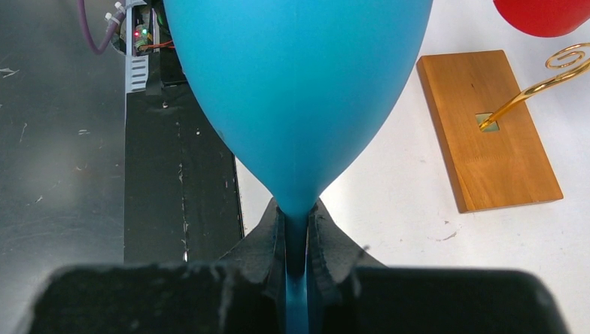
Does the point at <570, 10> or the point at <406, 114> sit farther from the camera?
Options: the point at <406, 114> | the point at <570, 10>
the point at <406, 114>
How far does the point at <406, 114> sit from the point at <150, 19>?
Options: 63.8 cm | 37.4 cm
37.4 cm
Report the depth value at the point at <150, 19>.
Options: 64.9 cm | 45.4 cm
45.4 cm
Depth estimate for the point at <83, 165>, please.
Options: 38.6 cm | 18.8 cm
38.6 cm
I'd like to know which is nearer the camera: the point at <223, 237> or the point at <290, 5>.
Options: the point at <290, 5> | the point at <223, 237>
the point at <290, 5>
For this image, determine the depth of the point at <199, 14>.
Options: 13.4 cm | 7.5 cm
7.5 cm
